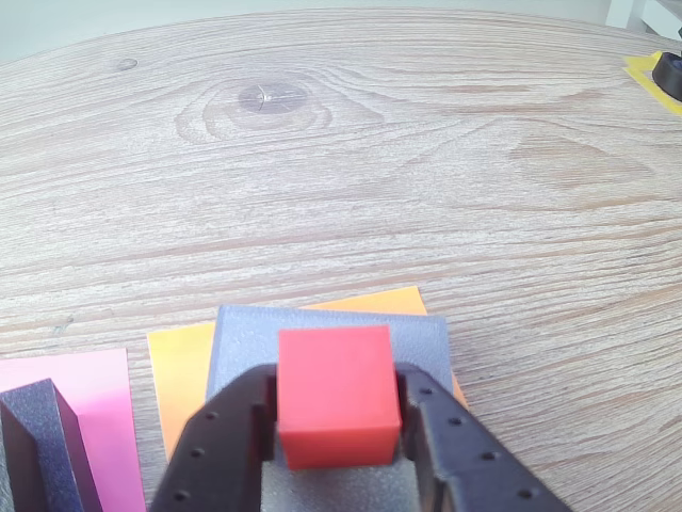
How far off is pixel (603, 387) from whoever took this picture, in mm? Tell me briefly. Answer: From the viewpoint of this photo, pixel (603, 387) is 188 millimeters away.
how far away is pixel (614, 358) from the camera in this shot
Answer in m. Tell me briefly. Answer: From where the picture was taken, pixel (614, 358) is about 0.197 meters away.
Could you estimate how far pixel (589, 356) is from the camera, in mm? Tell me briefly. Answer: Pixel (589, 356) appears at a camera distance of 199 millimeters.
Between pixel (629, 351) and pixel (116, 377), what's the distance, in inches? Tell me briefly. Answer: distance from pixel (629, 351) to pixel (116, 377) is roughly 9.5 inches
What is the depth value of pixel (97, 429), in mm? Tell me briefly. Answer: The range from the camera to pixel (97, 429) is 170 millimeters.
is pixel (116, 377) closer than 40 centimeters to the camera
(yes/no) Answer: Yes.
